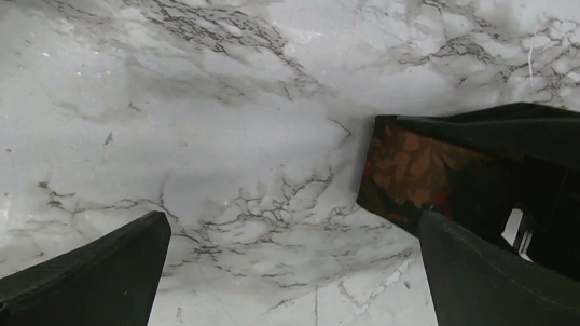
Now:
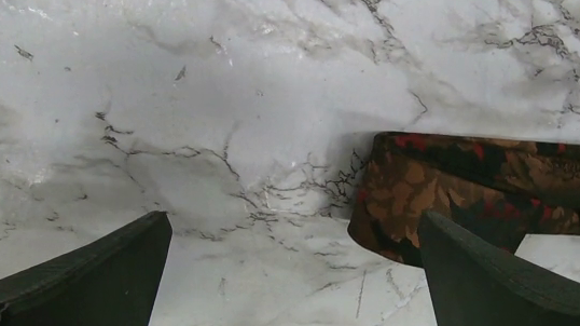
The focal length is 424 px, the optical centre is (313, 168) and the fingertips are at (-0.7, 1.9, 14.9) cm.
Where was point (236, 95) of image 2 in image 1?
[162, 149]
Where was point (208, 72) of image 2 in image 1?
[133, 134]
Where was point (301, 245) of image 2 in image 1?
[248, 270]
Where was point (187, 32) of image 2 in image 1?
[107, 103]
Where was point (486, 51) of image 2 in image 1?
[402, 70]
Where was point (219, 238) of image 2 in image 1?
[168, 273]
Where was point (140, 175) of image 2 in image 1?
[87, 229]
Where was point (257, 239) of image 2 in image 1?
[204, 270]
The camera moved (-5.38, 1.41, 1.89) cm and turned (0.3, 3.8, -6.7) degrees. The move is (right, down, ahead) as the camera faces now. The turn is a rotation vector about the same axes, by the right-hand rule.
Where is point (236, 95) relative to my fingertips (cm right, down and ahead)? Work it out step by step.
In image 1: (162, 149)
Lens distortion: small
Without the rotation = (162, 149) rotated by (-0.3, -3.8, 6.7) degrees = (133, 131)
Shift in x = 133 - 236 = -103 px
Pixels from centre = 133 - 313 = -180 px
Depth = (focal length * move right - pixels from centre * move ahead) / shift = (424 * (-5.38) - (-180) * 1.89) / (-103) = (-2281.12 - (-340.2)) / (-103) = -1940.92 / (-103) = 18.8 cm
Right of the camera = (x - centre x) * depth / focal length = (236 - 313) * 18.8 / 424 = -3.4 cm
Down from the camera = (y - centre y) * depth / focal length = (95 - 168) * 18.8 / 424 = -3.2 cm
From the fingertips = (right, down, depth) - fingertips = (-3.4, -3.2, 18.8) - (-0.7, 1.9, 14.9) = (-2.7, -5.1, 3.9) cm
Would closing now pinch that exact spot? no
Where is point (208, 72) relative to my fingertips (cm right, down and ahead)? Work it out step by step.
In image 1: (133, 134)
Lens distortion: small
Without the rotation = (133, 134) rotated by (-0.3, -3.8, 6.7) degrees = (104, 112)
Shift in x = 104 - 208 = -104 px
Pixels from centre = 104 - 313 = -209 px
Depth = (focal length * move right - pixels from centre * move ahead) / shift = (424 * (-5.38) - (-209) * 1.89) / (-104) = (-2281.12 - (-395.01)) / (-104) = -1886.11 / (-104) = 18.1 cm
Right of the camera = (x - centre x) * depth / focal length = (208 - 313) * 18.1 / 424 = -4.5 cm
Down from the camera = (y - centre y) * depth / focal length = (72 - 168) * 18.1 / 424 = -4.1 cm
From the fingertips = (right, down, depth) - fingertips = (-4.5, -4.1, 18.1) - (-0.7, 1.9, 14.9) = (-3.8, -6.0, 3.2) cm
Would closing now pinch that exact spot? no
